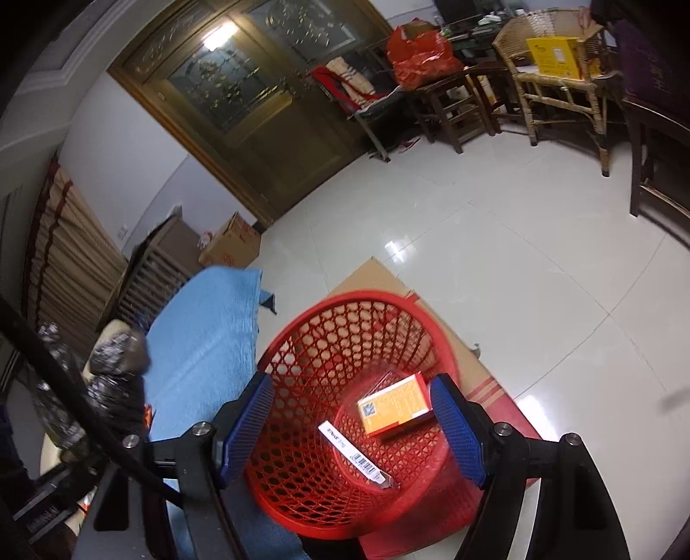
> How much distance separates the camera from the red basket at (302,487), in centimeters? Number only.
23.2
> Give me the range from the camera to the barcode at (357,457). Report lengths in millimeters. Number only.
261
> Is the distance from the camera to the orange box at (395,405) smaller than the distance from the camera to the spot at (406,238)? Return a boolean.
True
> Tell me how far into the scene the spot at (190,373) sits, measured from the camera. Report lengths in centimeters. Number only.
32.1
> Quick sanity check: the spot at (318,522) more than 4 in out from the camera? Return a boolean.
True
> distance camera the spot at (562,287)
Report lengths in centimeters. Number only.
63.4
